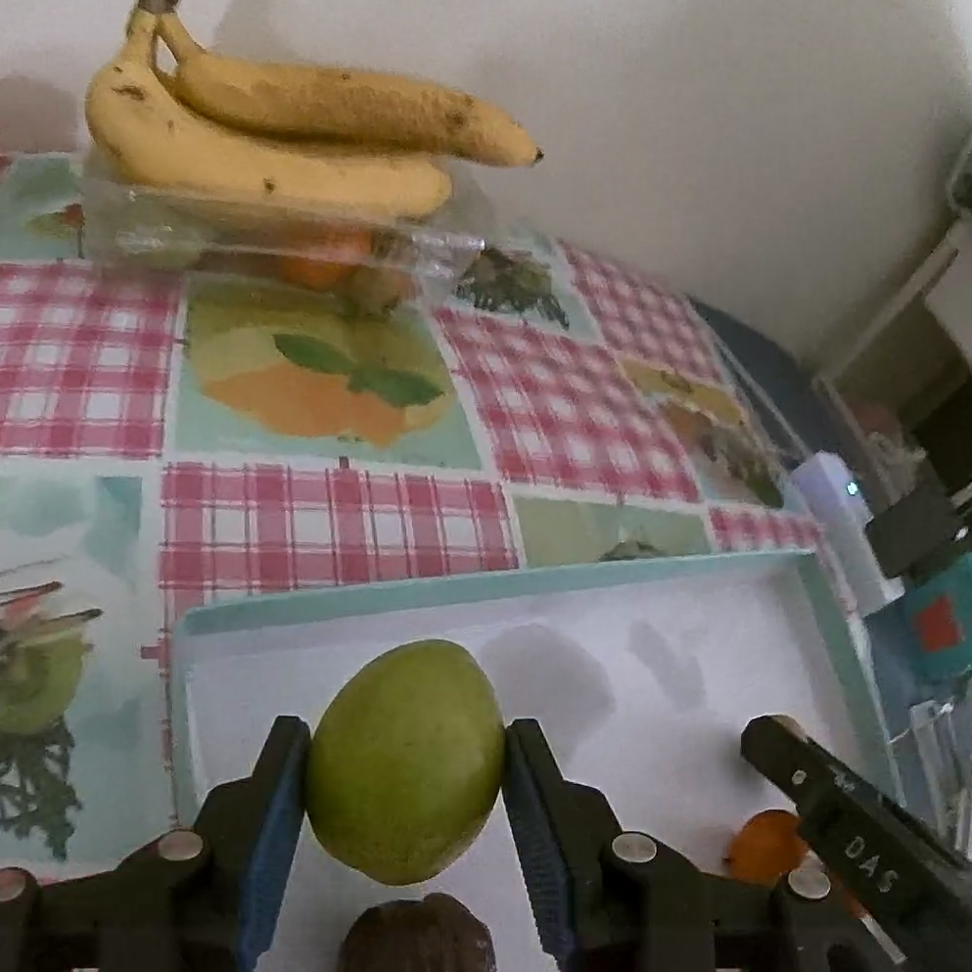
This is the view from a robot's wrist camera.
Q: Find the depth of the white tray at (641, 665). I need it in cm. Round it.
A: 22
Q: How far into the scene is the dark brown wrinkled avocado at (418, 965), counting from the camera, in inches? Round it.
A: 4
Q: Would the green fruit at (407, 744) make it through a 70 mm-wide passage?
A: Yes
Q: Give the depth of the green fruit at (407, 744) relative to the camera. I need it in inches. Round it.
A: 4
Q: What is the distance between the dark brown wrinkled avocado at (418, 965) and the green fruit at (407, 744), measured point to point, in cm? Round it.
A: 6
